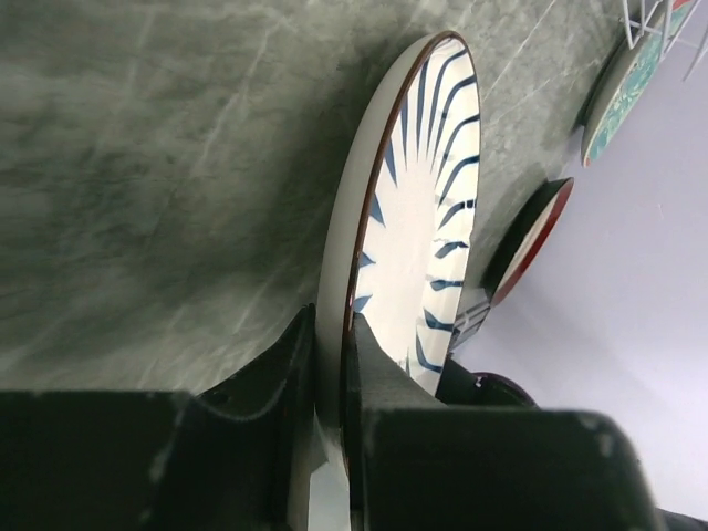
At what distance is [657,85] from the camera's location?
604 mm

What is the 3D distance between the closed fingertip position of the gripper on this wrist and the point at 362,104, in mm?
86

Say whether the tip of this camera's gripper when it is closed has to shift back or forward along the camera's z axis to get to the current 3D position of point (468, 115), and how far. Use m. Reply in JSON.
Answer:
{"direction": "forward", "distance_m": 0.070}

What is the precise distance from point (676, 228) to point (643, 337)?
165mm

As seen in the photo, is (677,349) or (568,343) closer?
(677,349)

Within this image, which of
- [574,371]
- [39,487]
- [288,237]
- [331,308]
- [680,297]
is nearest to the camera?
[39,487]

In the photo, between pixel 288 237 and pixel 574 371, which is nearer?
pixel 288 237

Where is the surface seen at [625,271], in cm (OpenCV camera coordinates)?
(40.9, 0.5, 64.3)

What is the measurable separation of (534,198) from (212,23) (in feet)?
1.623

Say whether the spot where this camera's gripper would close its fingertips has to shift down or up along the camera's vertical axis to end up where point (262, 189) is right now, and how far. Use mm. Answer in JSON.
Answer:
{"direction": "up", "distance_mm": 46}

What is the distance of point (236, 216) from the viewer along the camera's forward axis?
0.150m

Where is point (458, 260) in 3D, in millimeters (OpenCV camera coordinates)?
(71, -5, 292)

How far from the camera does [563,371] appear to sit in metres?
0.702

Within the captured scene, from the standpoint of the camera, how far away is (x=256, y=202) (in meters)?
0.154

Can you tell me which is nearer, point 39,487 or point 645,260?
point 39,487

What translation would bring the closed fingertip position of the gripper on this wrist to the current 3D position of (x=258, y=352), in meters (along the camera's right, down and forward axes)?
(-0.040, 0.024, 0.064)

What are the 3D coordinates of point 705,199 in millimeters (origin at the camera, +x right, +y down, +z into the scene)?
(483, -94, 587)

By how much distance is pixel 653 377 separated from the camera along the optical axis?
0.636m

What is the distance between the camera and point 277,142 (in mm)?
147

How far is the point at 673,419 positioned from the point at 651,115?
1.453 ft

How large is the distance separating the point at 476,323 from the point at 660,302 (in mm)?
265

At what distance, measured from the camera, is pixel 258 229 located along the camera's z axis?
163mm

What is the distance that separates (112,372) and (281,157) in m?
0.093

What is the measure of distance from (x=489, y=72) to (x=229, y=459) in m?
0.260

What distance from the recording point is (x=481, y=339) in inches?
30.29

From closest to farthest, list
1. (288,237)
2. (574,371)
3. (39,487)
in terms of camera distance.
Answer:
(39,487)
(288,237)
(574,371)

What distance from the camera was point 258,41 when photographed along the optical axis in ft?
0.393
